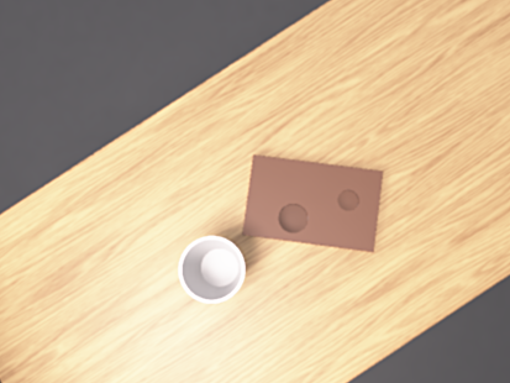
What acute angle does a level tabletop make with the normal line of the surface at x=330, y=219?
90°.
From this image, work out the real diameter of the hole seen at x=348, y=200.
3.2 cm.
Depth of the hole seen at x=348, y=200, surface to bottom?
0.9 cm.
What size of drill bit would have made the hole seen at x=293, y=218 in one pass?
4.4 cm.
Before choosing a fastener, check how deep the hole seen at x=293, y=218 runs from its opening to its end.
1.5 cm.
